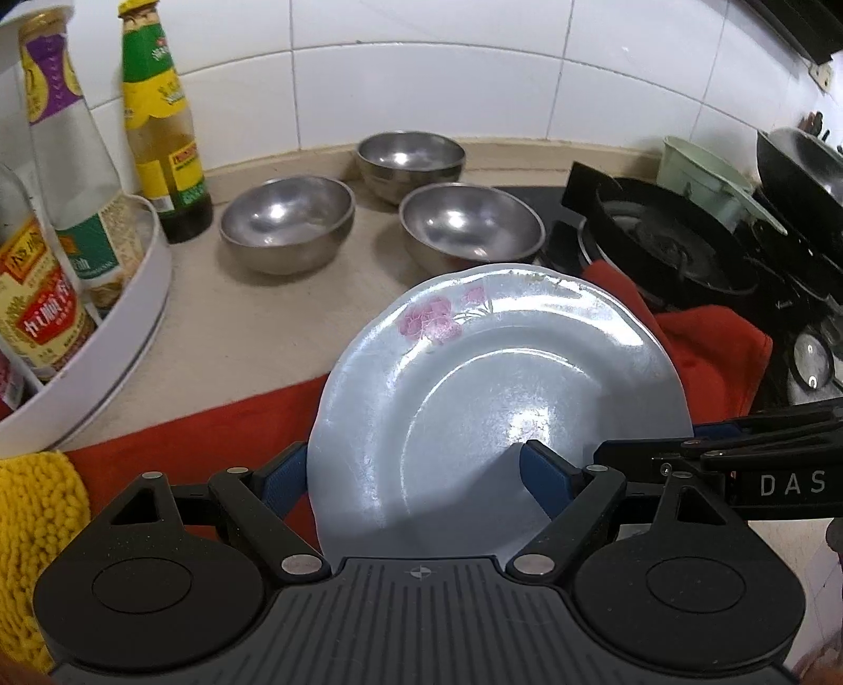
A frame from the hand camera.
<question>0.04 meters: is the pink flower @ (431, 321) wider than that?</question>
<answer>no</answer>
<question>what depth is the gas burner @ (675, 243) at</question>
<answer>34.9 centimeters</answer>
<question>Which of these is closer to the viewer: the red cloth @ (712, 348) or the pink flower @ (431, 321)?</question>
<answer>the pink flower</answer>
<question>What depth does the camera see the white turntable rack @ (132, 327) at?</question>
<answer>23.0 centimeters</answer>
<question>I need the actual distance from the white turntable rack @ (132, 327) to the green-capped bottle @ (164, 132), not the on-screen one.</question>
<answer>18.1 centimeters</answer>
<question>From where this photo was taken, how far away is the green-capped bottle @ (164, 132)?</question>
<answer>25.3 centimeters</answer>
